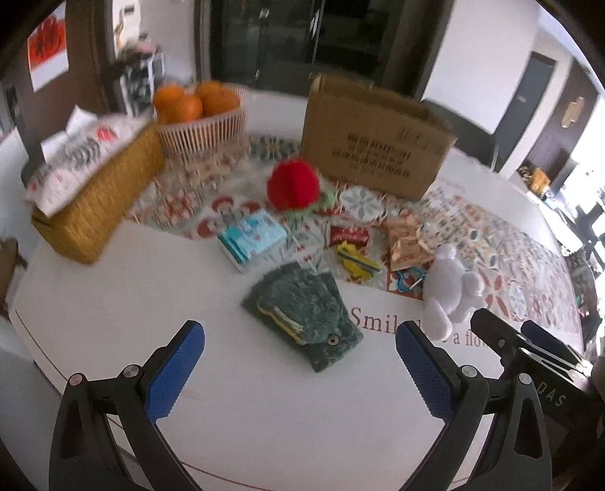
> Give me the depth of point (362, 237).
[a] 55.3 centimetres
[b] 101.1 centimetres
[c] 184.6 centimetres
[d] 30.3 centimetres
[d] 30.3 centimetres
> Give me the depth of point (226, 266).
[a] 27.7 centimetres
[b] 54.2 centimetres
[a] 27.7 centimetres
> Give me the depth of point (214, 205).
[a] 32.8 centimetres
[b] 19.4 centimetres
[a] 32.8 centimetres
